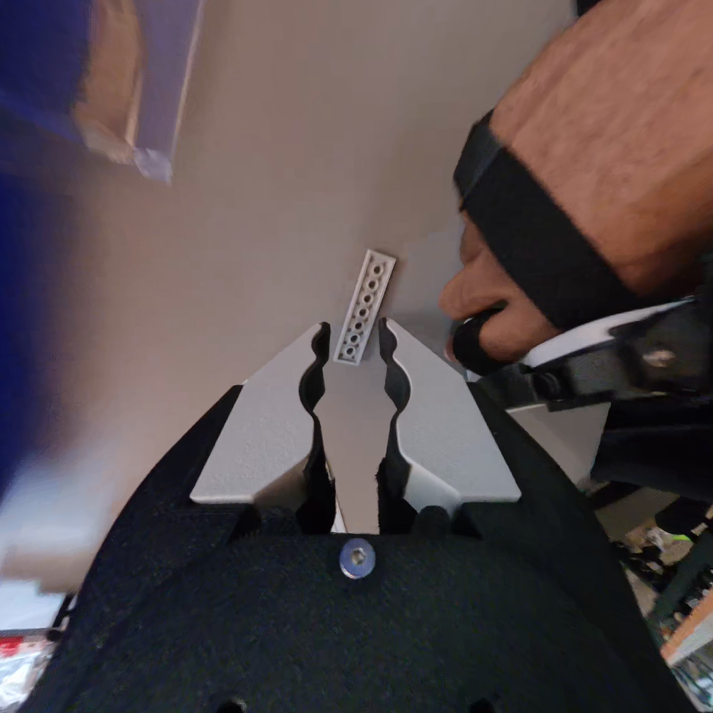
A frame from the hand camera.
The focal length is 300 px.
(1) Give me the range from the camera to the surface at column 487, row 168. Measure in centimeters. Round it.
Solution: ~11cm.
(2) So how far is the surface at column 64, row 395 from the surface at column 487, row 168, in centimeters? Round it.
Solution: ~21cm.
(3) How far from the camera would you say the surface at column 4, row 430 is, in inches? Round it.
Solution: ~6in.
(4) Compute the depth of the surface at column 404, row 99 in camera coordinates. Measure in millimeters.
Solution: ~133mm.
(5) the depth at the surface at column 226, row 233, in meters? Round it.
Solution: ~0.14m.
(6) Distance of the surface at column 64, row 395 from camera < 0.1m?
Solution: No.
